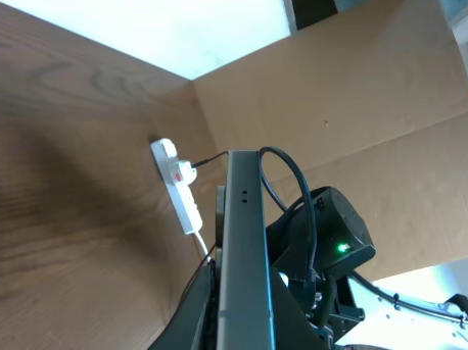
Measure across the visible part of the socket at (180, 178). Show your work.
Actual span ≈ 20.8 cm
Edges: (164, 138), (201, 228)
Span in pixels = √((201 − 164)² + (228 − 138)²) = 97 px
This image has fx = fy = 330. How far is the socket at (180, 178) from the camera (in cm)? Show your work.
Distance = focal length × actual span / span in pixels = 330 × 20.8 / 97 = 70.8 cm
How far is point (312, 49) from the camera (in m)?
1.01
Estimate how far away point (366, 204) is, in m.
1.02
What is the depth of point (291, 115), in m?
1.04
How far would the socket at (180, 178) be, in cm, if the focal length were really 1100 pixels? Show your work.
Distance = focal length × actual span / span in pixels = 1100 × 20.8 / 97 = 235.9 cm
